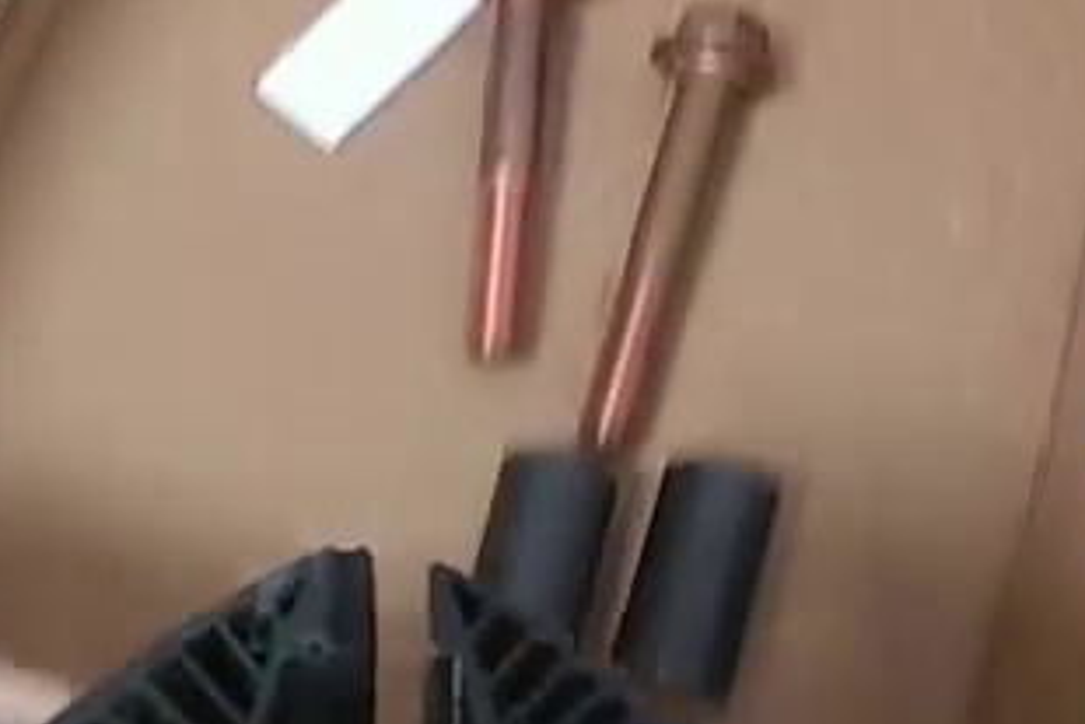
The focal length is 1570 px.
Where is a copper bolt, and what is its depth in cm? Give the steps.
Pixel: (715, 54)
Edges: (643, 425), (723, 6)
Apparent span = sqrt((723 - 643)**2 + (425 - 6)**2) = 427 px
True span ~ 6.8 cm
Distance = focal length * true span / apparent span = 1570 * 6.8 / 427 = 25.0 cm
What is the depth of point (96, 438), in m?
0.241
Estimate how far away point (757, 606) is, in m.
0.240
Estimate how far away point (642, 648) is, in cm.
22.5
